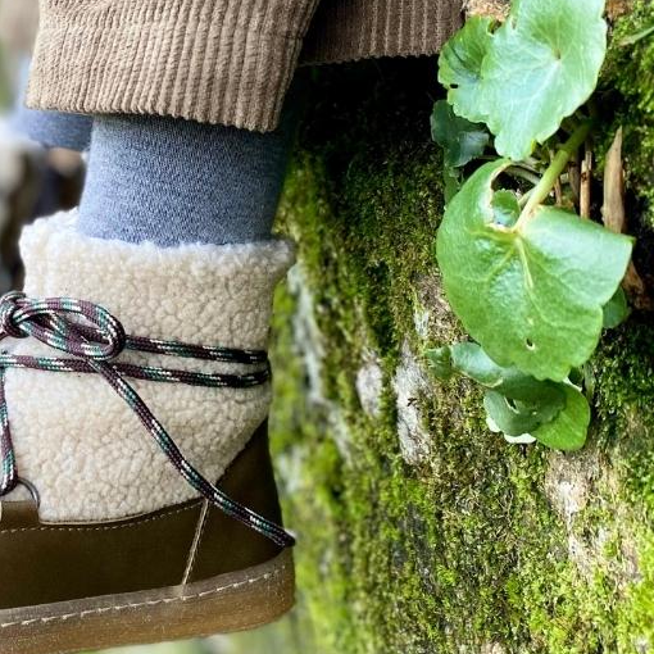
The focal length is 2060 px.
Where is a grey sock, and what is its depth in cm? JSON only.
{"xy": [180, 181], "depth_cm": 67.8}
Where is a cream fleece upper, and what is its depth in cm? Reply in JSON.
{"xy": [67, 404], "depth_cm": 68.1}
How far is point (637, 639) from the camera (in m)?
0.586
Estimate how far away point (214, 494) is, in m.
0.692
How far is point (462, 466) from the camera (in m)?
0.657
